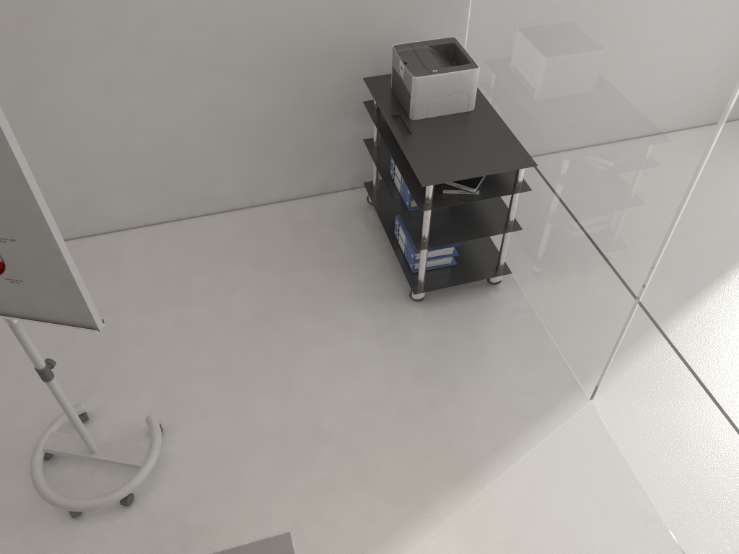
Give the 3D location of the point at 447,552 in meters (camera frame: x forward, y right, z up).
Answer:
(2.59, 0.31, -1.12)

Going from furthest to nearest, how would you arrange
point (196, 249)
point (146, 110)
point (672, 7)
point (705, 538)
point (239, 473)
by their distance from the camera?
point (196, 249) > point (146, 110) > point (239, 473) > point (705, 538) > point (672, 7)

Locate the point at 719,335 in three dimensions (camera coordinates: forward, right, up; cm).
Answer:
(214, 117, -19)

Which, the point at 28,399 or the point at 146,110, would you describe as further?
the point at 146,110

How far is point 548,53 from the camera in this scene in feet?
9.23

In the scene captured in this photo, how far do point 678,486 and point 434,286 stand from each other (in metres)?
1.47

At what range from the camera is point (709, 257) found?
6.92 feet

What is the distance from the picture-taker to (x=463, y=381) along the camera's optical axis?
10.4ft

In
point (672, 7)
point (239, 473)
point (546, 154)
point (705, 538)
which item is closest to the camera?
point (672, 7)

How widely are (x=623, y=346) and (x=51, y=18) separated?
2.96 metres

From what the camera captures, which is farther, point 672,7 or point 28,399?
point 28,399

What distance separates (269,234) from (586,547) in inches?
93.9

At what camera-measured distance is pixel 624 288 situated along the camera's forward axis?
261cm

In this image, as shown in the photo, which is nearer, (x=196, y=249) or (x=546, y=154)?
(x=546, y=154)

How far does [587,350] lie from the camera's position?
3011 mm

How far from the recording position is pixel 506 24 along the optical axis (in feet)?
10.3

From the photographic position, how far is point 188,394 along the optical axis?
10.2 feet

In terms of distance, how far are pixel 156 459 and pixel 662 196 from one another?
2.29m

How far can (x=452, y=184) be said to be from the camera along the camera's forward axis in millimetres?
3029

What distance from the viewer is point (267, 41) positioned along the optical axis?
10.9 ft

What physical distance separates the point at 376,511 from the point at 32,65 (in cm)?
263

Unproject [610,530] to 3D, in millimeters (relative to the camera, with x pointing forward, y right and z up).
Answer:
(2655, 1002, -1053)

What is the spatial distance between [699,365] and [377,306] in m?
1.67
